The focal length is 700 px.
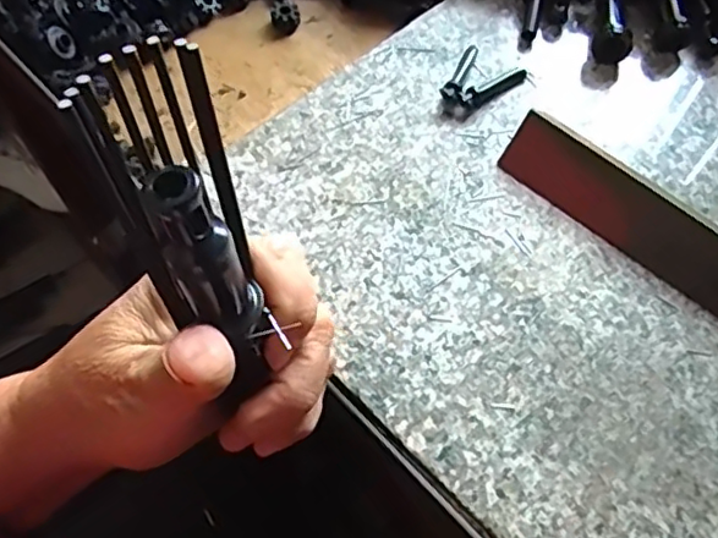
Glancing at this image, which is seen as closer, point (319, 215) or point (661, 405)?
point (661, 405)

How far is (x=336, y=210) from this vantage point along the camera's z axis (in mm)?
381

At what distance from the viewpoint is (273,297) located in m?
0.222

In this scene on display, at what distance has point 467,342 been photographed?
13.56 inches

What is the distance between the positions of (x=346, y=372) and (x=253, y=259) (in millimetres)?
127

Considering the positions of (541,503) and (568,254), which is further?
(568,254)

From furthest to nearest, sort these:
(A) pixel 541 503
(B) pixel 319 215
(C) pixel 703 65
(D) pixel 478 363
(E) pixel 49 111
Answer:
1. (E) pixel 49 111
2. (C) pixel 703 65
3. (B) pixel 319 215
4. (D) pixel 478 363
5. (A) pixel 541 503

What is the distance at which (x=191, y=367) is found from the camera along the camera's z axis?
0.605 feet

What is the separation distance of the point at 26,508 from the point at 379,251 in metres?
0.192

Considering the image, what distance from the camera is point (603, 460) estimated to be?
12.48 inches

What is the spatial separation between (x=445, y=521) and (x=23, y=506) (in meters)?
0.748

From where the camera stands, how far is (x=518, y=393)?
33.2 centimetres

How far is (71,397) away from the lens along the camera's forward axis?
9.35 inches

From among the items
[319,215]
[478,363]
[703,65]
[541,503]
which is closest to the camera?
[541,503]

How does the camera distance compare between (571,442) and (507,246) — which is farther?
(507,246)

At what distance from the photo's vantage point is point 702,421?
12.83 inches

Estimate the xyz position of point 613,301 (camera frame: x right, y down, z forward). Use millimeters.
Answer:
(132, 17, 355)

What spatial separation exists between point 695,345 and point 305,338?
219 mm

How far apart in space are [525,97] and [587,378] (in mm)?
181

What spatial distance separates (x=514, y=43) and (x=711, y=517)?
0.298 meters

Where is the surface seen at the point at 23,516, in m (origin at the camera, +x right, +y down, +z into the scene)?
(-0.129, 0.096, 0.284)

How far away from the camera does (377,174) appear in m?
0.391

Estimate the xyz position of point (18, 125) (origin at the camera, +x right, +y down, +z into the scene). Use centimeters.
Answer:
(-57.0, -24.2, 124.6)
